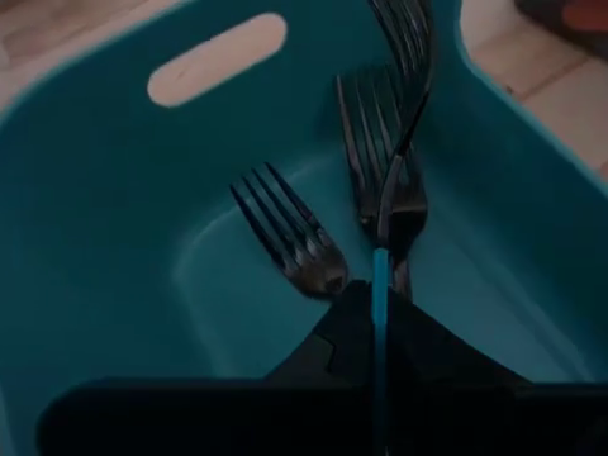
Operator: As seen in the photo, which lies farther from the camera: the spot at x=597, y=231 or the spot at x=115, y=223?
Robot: The spot at x=115, y=223
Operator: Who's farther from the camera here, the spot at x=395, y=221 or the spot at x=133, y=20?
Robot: The spot at x=133, y=20
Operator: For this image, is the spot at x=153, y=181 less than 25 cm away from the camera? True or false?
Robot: True
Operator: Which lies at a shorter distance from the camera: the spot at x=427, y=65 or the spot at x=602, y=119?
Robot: The spot at x=427, y=65
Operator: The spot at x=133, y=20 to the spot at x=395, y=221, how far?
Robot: 18.7 cm
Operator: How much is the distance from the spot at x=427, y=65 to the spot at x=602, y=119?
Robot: 9.5 cm
